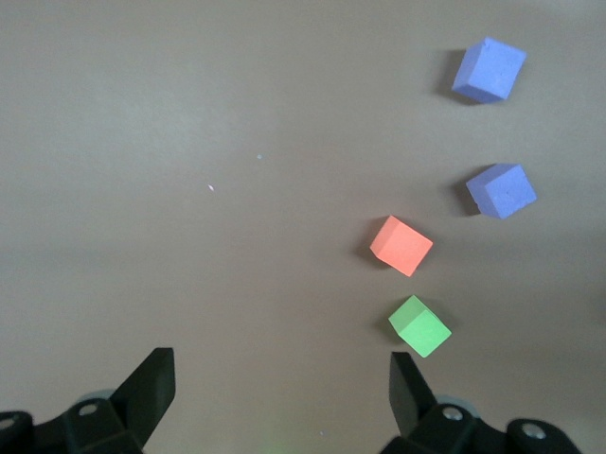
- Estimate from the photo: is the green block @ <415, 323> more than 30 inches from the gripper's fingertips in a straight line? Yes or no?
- no
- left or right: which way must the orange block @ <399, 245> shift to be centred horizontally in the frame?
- left
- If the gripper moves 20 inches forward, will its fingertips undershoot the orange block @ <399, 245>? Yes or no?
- no
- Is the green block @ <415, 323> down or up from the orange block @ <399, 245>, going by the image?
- down
